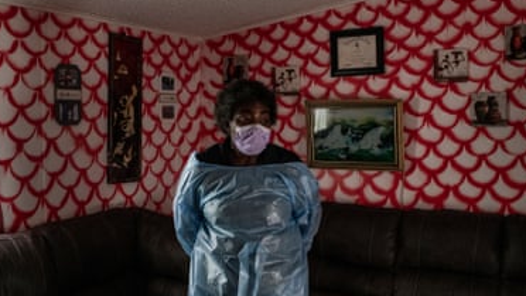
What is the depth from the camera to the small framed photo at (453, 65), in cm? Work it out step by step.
Opposite edges: (433, 65), (468, 65)
Physical size parallel to the image plane: about 21.1 cm
Size in the image = 468 - 433 = 35 px
Focal length: about 610 px
Depth = focal length * physical size / size in the image = 610 * 21.1 / 35 = 367.7 cm
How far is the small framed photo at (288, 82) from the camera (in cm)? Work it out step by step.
Opposite edges: (286, 66), (286, 94)
Physical size parallel to the image plane: about 19.4 cm
Size in the image = 94 - 66 = 28 px
Depth = focal length * physical size / size in the image = 610 * 19.4 / 28 = 422.6 cm
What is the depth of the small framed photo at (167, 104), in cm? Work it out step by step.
Opposite edges: (167, 92), (170, 120)
Physical size parallel to the image plane: about 20.1 cm
Size in the image = sqrt((170 - 167)^2 + (120 - 92)^2) = 28 px
Depth = focal length * physical size / size in the image = 610 * 20.1 / 28 = 437.9 cm
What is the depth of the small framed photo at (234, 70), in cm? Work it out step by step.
Opposite edges: (234, 54), (234, 80)
Physical size parallel to the image plane: about 18.8 cm
Size in the image = 80 - 54 = 26 px
Depth = focal length * physical size / size in the image = 610 * 18.8 / 26 = 441.1 cm
